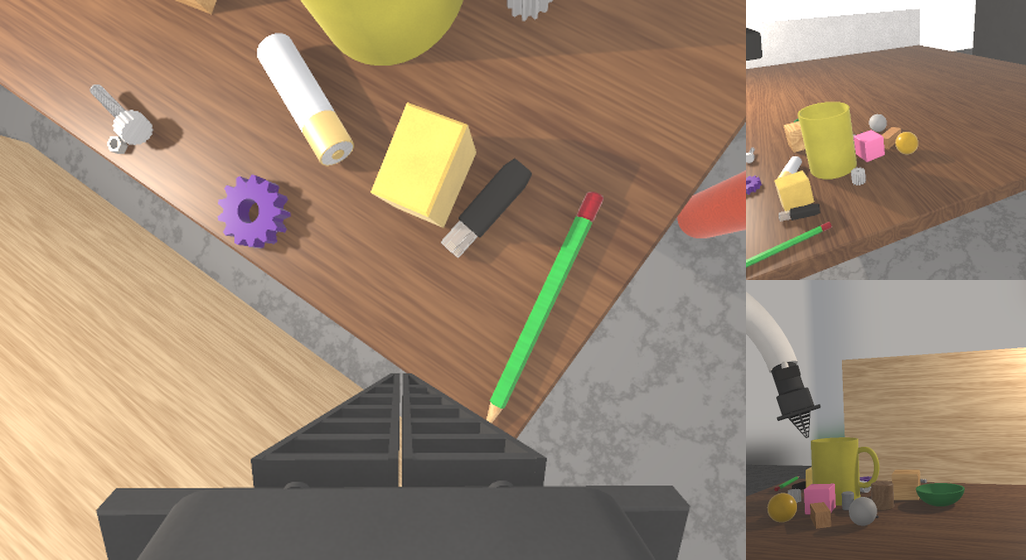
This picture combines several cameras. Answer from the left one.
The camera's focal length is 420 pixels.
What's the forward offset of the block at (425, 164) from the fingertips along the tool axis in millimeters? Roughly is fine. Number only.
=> 72
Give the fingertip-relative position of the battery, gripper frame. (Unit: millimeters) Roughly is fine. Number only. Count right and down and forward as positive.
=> (-49, -99, +122)
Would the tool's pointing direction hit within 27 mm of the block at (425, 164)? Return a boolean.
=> false
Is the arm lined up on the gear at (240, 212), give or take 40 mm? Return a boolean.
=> false
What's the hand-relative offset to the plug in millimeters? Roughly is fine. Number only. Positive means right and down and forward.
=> (+43, -47, +91)
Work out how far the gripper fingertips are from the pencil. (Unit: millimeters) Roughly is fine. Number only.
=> 105
